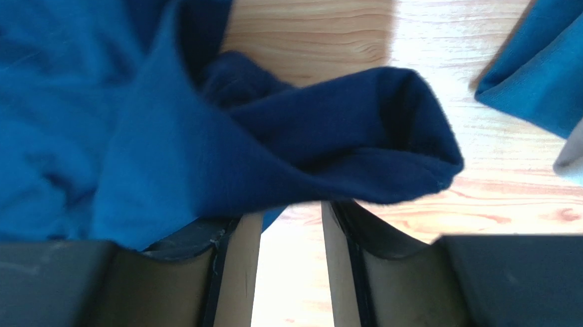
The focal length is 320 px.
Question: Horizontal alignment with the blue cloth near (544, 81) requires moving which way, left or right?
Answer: Right, as far as I can tell.

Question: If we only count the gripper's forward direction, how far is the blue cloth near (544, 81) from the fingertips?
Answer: 7 mm or so.

